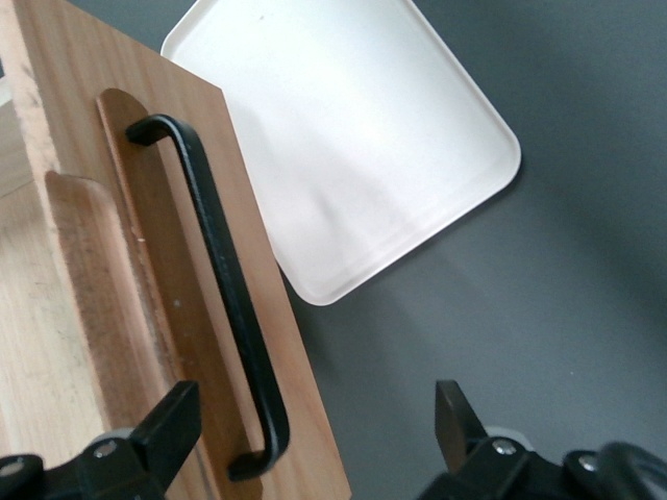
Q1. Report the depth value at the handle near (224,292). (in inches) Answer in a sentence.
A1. I'd say 6.6 in.

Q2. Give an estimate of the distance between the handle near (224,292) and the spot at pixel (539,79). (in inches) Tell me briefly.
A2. Close to 13.3 in.

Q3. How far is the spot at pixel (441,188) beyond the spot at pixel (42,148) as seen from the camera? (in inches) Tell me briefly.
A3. Estimated 9.2 in.

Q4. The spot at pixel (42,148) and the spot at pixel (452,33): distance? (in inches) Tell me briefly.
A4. Roughly 13.9 in.

